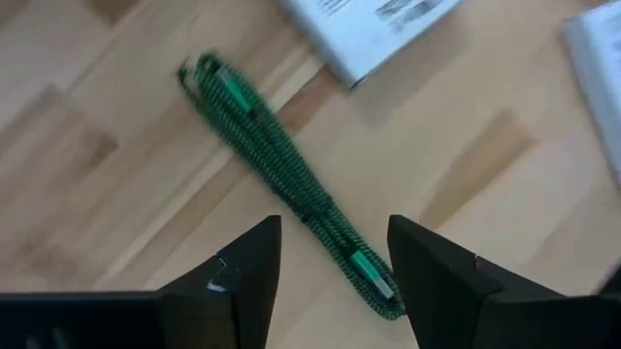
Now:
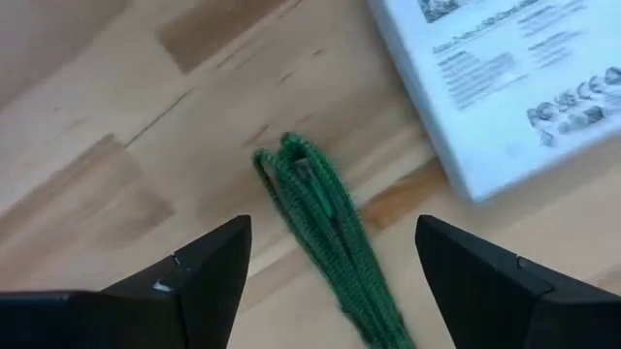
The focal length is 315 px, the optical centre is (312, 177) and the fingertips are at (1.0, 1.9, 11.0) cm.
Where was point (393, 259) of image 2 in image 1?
[313, 151]
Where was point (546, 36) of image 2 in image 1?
out of view
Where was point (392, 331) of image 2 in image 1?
[323, 206]
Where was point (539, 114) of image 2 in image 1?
[388, 10]
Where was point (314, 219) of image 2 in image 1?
[237, 117]
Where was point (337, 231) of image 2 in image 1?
[256, 123]
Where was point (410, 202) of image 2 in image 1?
[316, 103]
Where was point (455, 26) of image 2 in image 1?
out of view
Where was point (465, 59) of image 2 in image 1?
out of view
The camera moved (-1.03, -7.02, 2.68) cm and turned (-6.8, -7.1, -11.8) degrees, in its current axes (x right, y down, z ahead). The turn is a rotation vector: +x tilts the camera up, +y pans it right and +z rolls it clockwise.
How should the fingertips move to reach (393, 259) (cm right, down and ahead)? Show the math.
In image 1: (313, 151)
Lens distortion: small
With the camera's turn undone = (313, 151) rotated by (6.8, 7.1, 11.8) degrees = (362, 117)
Disparity in y = 117 − 259 = -142 px
Pixels from centre = 117 − 177 = -60 px
Depth = (focal length × move down − pixels from centre × move ahead) / disparity = (315 × (-7.02) − (-60) × 2.68) / (-142) = (-2211.3 − (-160.8)) / (-142) = -2050.5 / (-142) = 14.4 cm
Right of the camera = (x − centre x) × depth / focal length = (393 − 312) × 14.4 / 315 = 3.7 cm
Down from the camera = (y − centre y) × depth / focal length = (259 − 177) × 14.4 / 315 = 3.7 cm
Offset = (right, down, depth) − fingertips = (3.7, 3.7, 14.4) − (1.0, 1.9, 11.0) = (2.7, 1.8, 3.4) cm
Between the fingers? no
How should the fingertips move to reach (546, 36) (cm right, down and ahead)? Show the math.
In image 1: out of view, so can't triangulate
Depth ≈ 11.5 cm
Right of the camera ≈ 8.7 cm
Down from the camera ≈ -5.2 cm
Offset = (right, down, depth) − fingertips = (8.7, -5.2, 11.5) − (1.0, 1.9, 11.0) = (7.7, -7.1, 0.5) cm
Between the fingers? no
